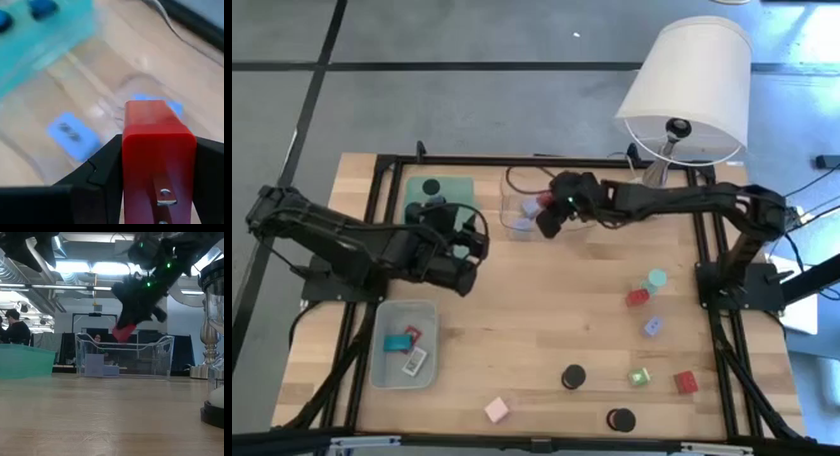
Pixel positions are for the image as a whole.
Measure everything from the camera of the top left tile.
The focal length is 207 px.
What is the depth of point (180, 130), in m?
0.079
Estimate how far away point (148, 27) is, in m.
0.314
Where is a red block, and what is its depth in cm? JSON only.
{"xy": [158, 153], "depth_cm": 7.7}
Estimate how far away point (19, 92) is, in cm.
28.1
